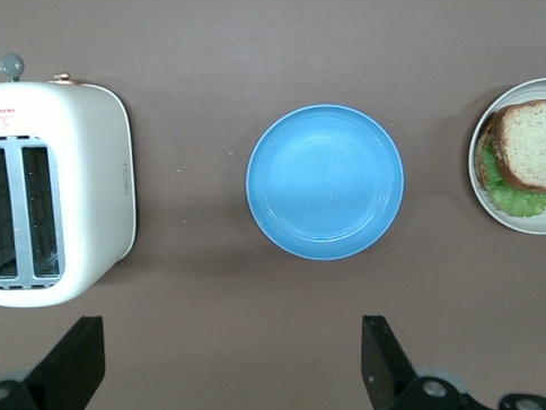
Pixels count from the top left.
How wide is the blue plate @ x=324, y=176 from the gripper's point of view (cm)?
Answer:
around 20.0 centimetres
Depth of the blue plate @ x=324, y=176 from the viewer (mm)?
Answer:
around 571 millimetres
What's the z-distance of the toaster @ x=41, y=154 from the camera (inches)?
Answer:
around 17.6 inches
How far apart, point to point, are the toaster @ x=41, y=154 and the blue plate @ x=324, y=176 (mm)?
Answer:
around 333 millimetres
